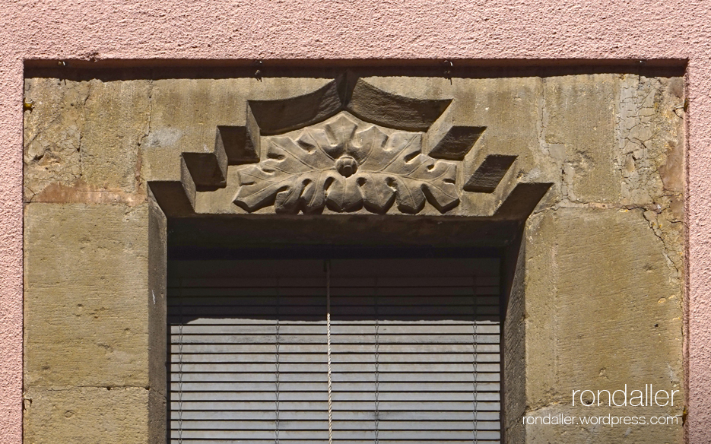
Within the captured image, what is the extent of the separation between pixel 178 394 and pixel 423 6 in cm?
211

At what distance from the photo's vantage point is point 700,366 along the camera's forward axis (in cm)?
384

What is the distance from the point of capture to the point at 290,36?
406 centimetres

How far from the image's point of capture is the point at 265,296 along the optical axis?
4.41m

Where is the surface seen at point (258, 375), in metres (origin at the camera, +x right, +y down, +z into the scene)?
(-0.45, 0.72, 4.32)

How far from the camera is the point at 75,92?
410 centimetres

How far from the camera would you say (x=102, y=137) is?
406 cm

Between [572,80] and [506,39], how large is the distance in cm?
35

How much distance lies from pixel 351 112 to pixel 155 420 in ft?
5.27

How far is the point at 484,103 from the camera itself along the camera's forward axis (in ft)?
13.4

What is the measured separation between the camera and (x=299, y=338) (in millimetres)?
4359

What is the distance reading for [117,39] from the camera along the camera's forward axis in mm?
4055

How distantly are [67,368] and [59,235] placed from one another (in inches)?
22.5

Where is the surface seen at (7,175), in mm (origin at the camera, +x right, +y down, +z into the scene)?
(-1508, -203, 3992)

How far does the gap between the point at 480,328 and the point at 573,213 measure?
0.75 m

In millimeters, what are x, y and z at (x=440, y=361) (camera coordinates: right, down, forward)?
(402, 659, 4344)

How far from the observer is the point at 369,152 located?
416cm

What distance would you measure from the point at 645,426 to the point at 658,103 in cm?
140
